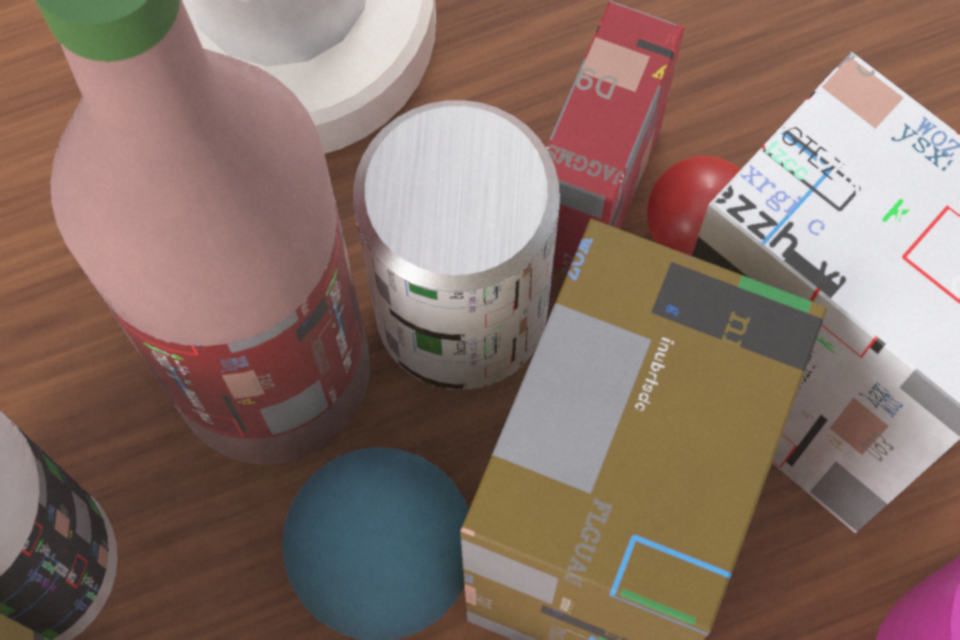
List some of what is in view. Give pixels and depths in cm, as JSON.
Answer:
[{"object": "can", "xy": [458, 241], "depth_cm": 52.2}, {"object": "box", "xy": [634, 447], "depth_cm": 45.0}]

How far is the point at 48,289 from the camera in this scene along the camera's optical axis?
25.47 inches

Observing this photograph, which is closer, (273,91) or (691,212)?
(273,91)

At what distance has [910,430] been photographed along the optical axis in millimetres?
502

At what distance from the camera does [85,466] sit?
2.050ft

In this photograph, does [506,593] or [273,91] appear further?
[506,593]

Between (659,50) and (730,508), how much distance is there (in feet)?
0.660

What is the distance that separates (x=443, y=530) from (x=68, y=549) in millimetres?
123

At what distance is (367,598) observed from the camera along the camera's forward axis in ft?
1.808

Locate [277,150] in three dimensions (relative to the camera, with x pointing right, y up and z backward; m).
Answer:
(-0.053, 0.045, -0.437)

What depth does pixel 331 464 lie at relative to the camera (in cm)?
57.4

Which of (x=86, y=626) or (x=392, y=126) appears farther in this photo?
(x=86, y=626)

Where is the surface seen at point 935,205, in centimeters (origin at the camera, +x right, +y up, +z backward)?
(13.2, 3.3, -48.1)

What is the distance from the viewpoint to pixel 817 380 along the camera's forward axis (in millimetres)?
526

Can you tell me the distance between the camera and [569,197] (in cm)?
57.7

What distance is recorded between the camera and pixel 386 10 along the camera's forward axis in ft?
2.117

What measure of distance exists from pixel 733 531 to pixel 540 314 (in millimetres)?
172
